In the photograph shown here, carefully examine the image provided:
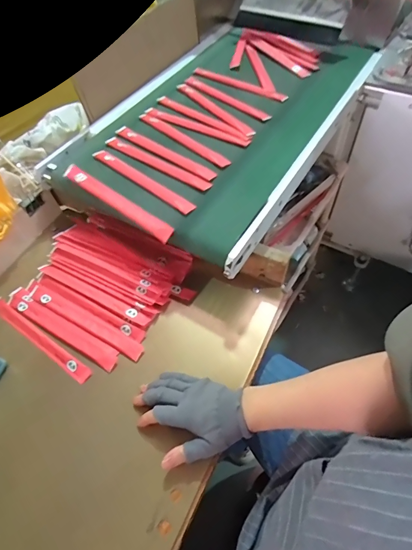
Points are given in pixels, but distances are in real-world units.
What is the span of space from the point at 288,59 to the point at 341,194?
1.250ft

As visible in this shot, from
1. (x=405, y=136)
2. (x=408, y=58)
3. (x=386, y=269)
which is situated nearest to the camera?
(x=408, y=58)

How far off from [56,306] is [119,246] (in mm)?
149

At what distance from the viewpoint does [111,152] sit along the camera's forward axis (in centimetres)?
63.1

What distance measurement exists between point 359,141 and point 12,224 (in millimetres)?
798

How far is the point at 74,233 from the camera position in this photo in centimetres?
64.4

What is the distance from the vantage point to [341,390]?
0.38m

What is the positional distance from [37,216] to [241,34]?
0.67 meters

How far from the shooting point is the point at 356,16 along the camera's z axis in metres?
0.85

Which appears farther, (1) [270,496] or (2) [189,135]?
(2) [189,135]

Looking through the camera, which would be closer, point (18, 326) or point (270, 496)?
point (270, 496)

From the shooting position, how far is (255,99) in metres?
0.71

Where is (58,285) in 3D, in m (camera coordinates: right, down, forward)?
(-0.262, 0.018, 0.606)

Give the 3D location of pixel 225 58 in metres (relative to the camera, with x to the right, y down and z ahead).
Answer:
(0.046, -0.512, 0.809)

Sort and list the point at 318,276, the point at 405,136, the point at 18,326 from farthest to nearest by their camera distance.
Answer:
1. the point at 318,276
2. the point at 405,136
3. the point at 18,326

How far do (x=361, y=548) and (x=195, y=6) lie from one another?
994 mm

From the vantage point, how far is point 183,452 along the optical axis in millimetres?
431

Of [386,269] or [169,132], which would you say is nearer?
[169,132]

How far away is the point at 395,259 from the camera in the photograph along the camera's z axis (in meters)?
1.02

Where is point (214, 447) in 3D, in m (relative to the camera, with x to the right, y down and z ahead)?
(0.011, 0.214, 0.425)

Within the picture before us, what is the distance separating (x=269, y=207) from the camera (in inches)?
21.65

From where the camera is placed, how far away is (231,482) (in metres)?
0.78

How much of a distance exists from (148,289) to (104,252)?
11.8 centimetres
